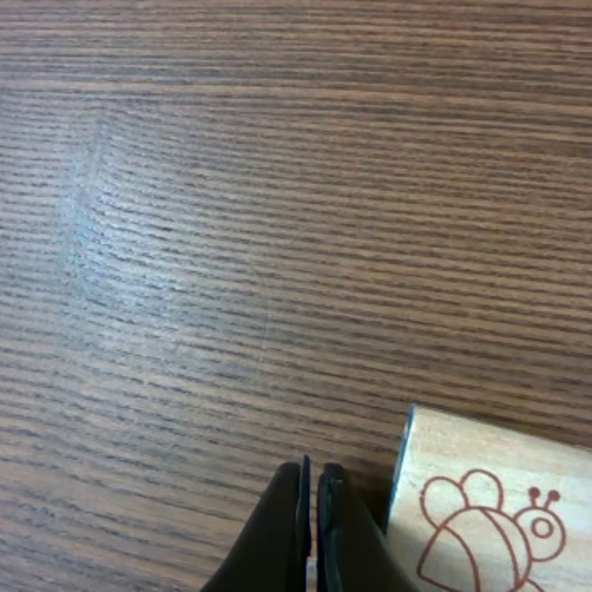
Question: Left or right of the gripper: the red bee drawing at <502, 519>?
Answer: right

